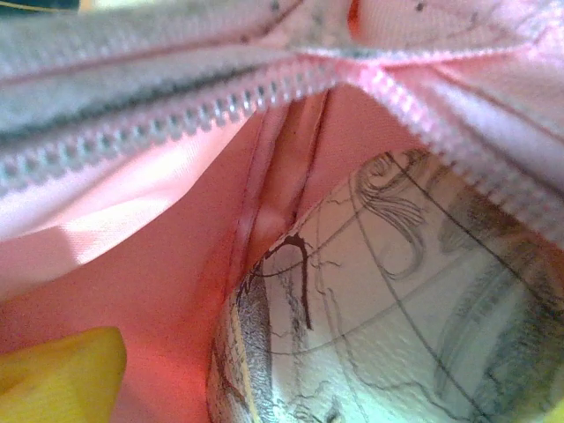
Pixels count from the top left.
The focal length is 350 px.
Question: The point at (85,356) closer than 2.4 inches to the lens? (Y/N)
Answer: N

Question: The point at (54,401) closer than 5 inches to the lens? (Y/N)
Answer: Y

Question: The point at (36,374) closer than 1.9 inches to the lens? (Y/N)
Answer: N

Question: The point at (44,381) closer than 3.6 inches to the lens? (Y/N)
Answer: Y

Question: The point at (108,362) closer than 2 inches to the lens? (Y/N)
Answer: N

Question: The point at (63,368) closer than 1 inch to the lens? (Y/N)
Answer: N

